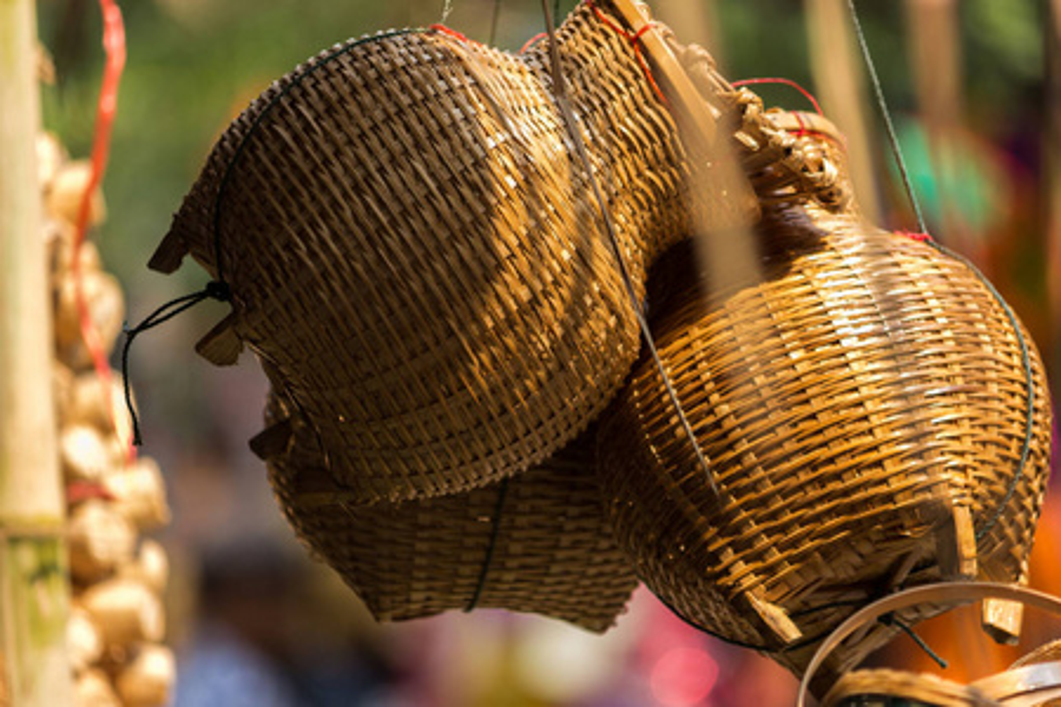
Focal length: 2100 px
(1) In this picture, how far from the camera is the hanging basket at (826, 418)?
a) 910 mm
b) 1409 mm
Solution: a
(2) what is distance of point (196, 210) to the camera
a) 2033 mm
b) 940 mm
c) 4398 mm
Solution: b
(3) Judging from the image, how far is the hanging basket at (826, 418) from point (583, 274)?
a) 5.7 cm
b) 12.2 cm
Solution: b
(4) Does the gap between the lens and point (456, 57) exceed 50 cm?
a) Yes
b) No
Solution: a
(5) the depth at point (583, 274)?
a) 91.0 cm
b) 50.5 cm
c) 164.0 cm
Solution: a
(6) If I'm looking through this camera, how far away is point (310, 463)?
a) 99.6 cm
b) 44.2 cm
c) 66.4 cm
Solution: a
